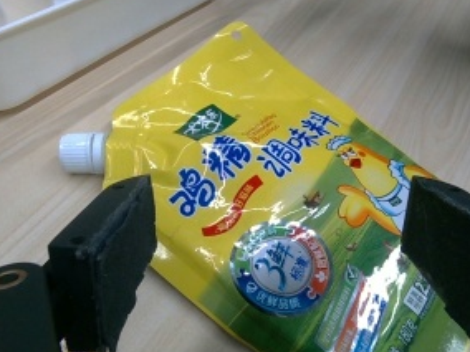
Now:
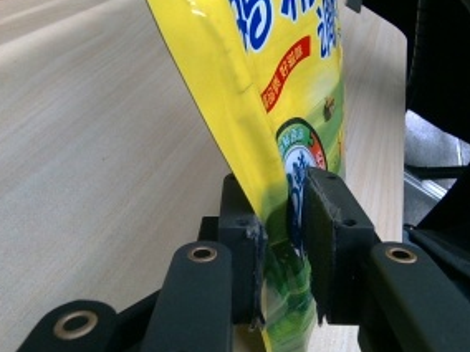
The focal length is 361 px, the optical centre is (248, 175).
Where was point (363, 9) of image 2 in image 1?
out of view
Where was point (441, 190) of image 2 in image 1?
out of view
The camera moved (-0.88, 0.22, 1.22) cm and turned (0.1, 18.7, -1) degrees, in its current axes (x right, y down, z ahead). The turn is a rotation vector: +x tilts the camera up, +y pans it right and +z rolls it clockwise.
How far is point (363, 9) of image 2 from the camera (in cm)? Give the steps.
Match in image 1: out of view, so can't triangulate
Depth by eye ≈ 46.4 cm
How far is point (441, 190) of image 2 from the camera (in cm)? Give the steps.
Match in image 1: out of view, so can't triangulate
Depth by eye ≈ 148.9 cm
